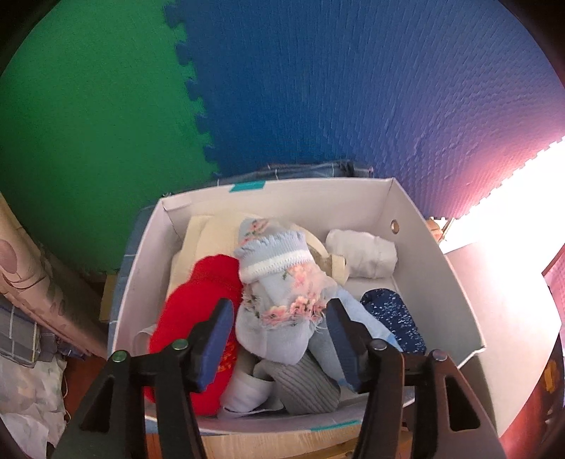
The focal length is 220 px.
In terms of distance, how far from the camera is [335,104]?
33.4cm

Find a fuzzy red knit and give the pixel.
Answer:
(198,303)

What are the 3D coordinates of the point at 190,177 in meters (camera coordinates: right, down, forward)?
(-0.185, -0.137, 0.408)

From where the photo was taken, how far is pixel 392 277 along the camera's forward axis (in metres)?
0.273

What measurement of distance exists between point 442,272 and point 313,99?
33.8 cm

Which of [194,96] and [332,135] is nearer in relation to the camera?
[194,96]

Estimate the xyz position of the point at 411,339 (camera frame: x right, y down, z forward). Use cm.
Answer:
(12.1, 8.8, 15.8)

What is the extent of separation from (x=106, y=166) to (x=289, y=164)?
39.5 cm

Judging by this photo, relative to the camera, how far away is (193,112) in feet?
1.005

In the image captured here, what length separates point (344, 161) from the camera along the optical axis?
44.8 cm

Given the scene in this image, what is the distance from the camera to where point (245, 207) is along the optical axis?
248 millimetres

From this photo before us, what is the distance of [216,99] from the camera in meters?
0.294

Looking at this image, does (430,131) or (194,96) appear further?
(430,131)

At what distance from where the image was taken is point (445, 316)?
172mm

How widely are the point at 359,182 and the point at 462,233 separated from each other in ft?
3.442

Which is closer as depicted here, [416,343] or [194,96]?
[416,343]

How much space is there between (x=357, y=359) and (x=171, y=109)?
1.349 ft

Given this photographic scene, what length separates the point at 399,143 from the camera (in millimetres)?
419
